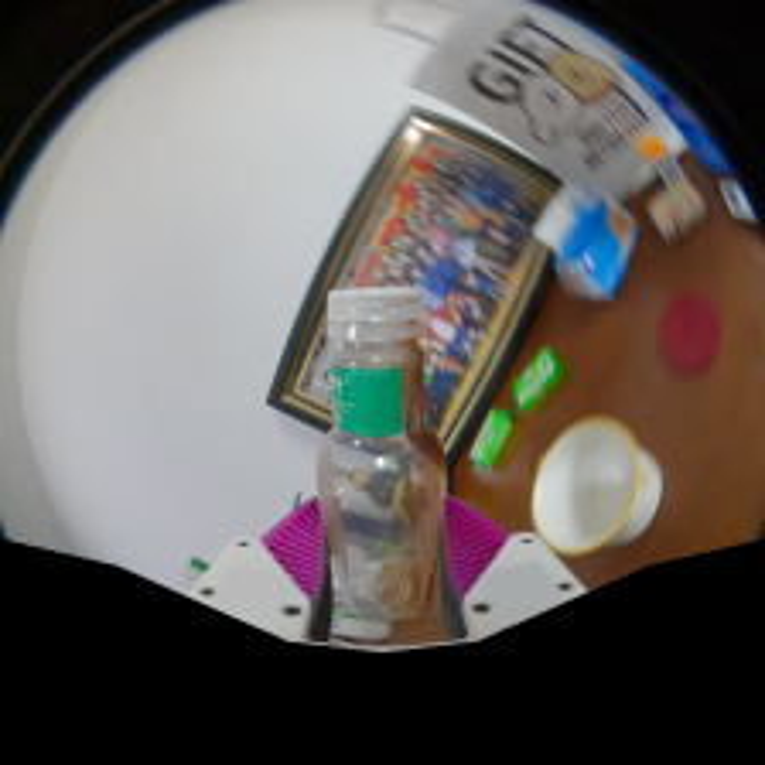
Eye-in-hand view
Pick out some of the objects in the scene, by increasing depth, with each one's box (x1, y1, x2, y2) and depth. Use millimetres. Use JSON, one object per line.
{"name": "white bowl", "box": [533, 417, 663, 557], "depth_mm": 174}
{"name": "blue and white package", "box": [553, 188, 639, 301], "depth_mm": 269}
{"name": "green candy packet", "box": [512, 348, 564, 413], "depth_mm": 355}
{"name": "green candy packet", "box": [471, 410, 512, 468], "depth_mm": 407}
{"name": "framed group photo", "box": [266, 109, 560, 464], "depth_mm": 417}

